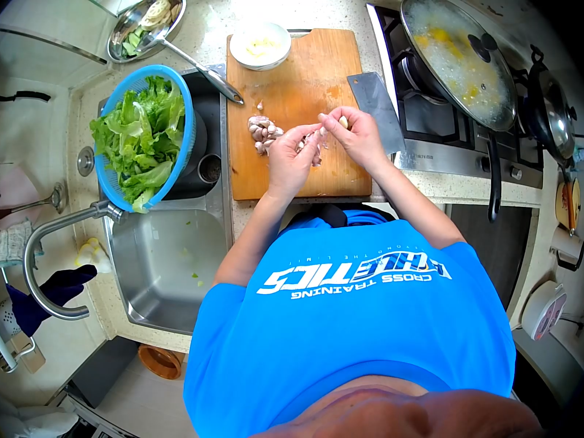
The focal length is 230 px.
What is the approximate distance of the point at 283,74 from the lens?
0.375m

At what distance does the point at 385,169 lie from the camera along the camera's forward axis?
0.981ft

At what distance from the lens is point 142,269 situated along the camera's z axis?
604 millimetres

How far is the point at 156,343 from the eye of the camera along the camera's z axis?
0.533m

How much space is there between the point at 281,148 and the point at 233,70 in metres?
0.236

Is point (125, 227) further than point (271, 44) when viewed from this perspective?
Yes

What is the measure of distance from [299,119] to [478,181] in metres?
0.493

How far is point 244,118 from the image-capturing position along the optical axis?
393 millimetres

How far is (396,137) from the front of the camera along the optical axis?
403mm

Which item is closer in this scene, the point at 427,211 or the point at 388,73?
the point at 427,211

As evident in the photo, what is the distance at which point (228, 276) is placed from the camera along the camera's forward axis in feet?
1.150

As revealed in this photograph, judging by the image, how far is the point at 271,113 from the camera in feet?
1.288

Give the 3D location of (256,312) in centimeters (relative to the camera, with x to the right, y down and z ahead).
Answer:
(-3.6, 10.0, 22.4)

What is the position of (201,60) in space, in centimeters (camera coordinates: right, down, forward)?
(-19.1, -35.8, 38.1)

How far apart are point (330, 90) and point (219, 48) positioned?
10.62 inches

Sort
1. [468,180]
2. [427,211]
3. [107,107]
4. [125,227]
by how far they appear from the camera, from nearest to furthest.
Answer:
[427,211]
[107,107]
[468,180]
[125,227]

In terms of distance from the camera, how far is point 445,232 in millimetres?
285

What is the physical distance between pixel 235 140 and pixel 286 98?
5.03 inches

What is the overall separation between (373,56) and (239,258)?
509mm

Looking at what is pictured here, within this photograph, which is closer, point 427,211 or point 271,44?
point 427,211

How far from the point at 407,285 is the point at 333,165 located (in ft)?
0.913

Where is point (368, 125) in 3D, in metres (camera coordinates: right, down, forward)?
(0.110, -0.131, 0.284)

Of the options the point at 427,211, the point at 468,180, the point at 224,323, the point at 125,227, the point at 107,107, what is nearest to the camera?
the point at 224,323
